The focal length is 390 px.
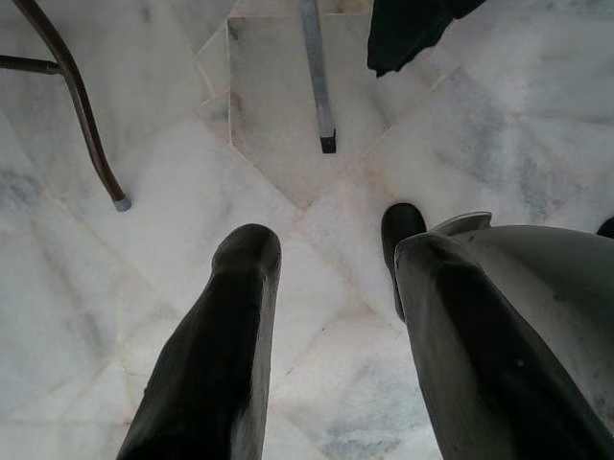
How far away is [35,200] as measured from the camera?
70.6cm

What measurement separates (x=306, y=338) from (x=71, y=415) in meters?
0.488

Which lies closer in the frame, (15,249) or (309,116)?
(309,116)

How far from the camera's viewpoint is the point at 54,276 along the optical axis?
28.10 inches

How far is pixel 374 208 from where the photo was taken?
2.040 ft

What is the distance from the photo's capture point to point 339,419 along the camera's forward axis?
658mm

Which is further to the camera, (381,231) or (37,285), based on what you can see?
(37,285)

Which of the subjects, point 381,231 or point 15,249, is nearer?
point 381,231

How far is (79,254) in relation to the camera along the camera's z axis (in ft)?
2.303

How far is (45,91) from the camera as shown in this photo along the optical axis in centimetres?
68.5

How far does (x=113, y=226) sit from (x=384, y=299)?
486mm

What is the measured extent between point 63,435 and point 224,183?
58.4 centimetres

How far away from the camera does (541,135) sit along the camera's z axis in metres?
0.585

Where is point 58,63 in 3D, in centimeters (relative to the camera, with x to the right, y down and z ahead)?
(-34.4, -22.4, 52.2)

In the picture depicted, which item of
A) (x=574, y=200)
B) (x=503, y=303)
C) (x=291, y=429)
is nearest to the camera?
(x=503, y=303)

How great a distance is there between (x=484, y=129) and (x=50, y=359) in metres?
0.868

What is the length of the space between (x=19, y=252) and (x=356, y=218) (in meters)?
0.626

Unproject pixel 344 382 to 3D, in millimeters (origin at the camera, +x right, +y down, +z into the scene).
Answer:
(55, 257, 650)

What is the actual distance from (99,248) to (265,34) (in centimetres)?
46.9

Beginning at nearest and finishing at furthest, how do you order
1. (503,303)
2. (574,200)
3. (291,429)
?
1. (503,303)
2. (574,200)
3. (291,429)

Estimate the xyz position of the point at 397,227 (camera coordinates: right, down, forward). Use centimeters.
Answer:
(13.2, -0.3, 60.1)

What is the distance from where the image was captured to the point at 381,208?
62.0 cm

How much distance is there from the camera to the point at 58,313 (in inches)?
28.34
